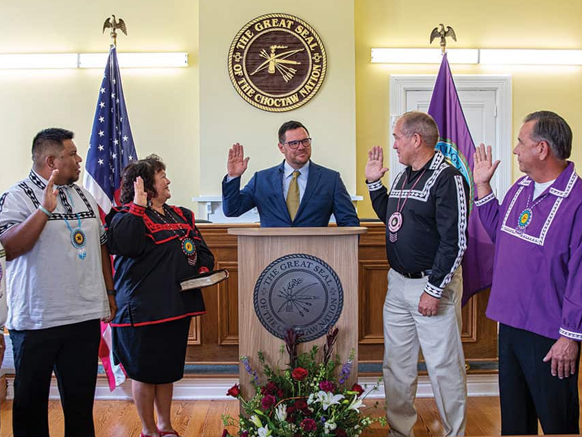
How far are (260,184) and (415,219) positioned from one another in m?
0.95

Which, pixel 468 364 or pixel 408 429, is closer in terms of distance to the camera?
pixel 408 429

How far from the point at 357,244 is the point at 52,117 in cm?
443

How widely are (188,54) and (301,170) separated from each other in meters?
3.24

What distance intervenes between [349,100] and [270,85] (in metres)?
0.74

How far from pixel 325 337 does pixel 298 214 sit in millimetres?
737

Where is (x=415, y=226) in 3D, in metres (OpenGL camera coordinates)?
(0.50, -0.03, -2.39)

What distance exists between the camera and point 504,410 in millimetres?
2069

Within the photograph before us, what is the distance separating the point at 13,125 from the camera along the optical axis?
5927 millimetres

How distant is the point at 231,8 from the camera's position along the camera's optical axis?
5.56 metres

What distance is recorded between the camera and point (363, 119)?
5.78 meters

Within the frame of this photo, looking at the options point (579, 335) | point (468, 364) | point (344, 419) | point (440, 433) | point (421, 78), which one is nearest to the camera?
point (579, 335)

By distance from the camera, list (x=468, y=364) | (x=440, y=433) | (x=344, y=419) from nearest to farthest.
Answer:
(x=344, y=419)
(x=440, y=433)
(x=468, y=364)

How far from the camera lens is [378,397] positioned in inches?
130

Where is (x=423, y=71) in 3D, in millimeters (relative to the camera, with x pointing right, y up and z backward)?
(1272, 1414, -5728)

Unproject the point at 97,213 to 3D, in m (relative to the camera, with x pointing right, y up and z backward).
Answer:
(-0.74, 0.02, -2.38)

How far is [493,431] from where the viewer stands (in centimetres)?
281

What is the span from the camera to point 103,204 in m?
3.95

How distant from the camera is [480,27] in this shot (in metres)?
5.74

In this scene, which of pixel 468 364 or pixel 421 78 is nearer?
pixel 468 364

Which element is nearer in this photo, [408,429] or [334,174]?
[408,429]

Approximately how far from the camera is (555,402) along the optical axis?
1.90 metres

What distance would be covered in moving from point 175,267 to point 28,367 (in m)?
0.64
